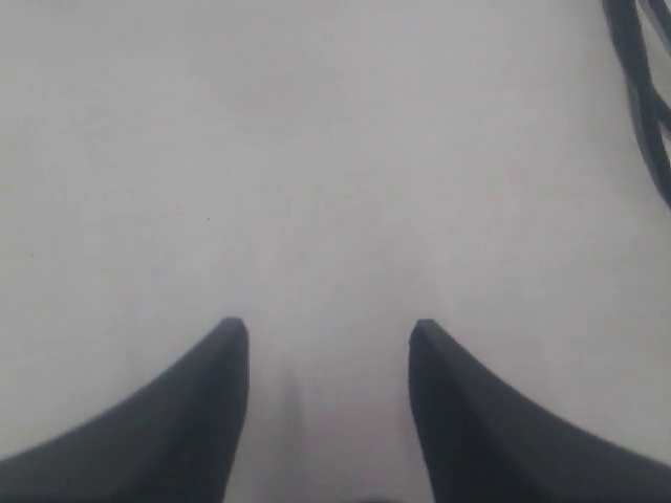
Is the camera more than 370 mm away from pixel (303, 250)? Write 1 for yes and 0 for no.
0
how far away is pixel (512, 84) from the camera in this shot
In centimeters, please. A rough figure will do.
about 26 cm
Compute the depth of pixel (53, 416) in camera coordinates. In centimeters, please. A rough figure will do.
about 20 cm
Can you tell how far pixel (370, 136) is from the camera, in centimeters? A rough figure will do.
about 25 cm
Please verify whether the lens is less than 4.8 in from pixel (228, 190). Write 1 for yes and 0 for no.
0
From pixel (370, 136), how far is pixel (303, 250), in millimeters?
about 65 mm
